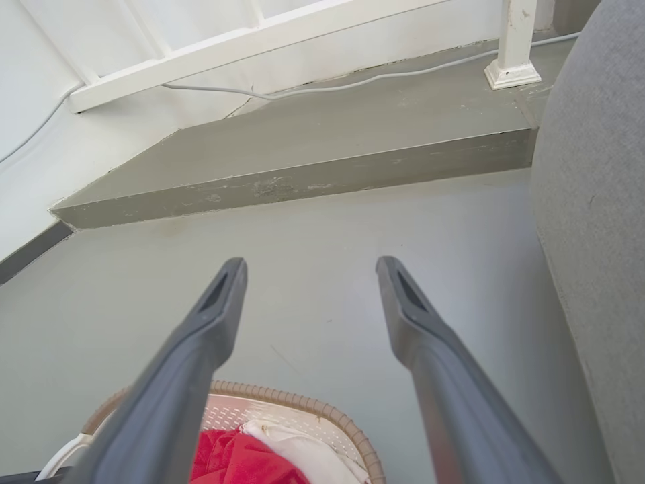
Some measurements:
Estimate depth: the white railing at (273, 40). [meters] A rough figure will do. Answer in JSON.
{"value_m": 0.53}

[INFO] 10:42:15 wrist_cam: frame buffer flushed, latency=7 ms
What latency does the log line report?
7 ms

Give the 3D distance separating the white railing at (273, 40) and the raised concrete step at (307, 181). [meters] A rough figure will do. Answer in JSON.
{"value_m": 0.24}

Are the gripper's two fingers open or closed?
Open, with a gap between them

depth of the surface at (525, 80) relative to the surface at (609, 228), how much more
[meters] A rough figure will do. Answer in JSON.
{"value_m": 0.34}

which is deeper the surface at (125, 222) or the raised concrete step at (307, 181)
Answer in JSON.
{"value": "surface at (125, 222)"}

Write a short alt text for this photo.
Gripper above a grey floor with a basket of fabric

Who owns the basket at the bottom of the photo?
The photo doesn't show who owns it, so I can't tell.

